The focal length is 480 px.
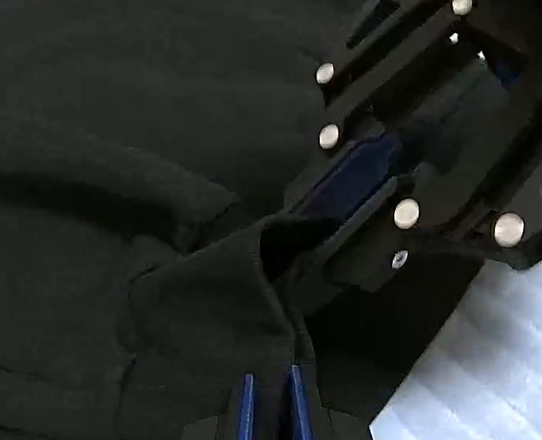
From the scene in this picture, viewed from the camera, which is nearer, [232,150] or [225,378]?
[225,378]

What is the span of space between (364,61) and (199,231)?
0.316 feet

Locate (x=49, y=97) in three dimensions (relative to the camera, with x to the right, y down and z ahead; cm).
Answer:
(-12.4, -7.1, 24.8)

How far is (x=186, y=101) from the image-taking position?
24.6 centimetres

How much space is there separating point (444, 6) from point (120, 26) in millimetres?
228

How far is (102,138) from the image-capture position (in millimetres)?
229

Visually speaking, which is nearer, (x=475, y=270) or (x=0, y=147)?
(x=475, y=270)

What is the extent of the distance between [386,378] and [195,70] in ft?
0.619

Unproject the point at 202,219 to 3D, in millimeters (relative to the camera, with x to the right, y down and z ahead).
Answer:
(-28, 0, 201)

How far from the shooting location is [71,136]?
22.4 centimetres

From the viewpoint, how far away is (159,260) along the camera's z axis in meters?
0.198

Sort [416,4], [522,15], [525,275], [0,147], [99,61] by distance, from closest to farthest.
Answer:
[522,15]
[416,4]
[525,275]
[0,147]
[99,61]

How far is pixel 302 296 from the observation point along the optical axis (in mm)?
152

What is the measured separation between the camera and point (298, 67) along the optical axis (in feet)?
0.849

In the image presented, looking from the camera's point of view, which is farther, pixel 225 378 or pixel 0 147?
pixel 0 147

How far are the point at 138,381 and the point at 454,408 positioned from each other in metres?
0.110

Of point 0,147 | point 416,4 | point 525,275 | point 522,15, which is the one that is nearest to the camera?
point 522,15

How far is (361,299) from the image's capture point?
179 millimetres

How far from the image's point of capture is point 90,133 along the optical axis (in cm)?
23.1

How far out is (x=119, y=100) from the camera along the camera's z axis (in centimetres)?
24.7

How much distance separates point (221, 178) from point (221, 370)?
96 millimetres

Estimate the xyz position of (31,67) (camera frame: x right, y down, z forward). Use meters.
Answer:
(-0.148, -0.098, 0.267)

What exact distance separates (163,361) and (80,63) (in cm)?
19.5
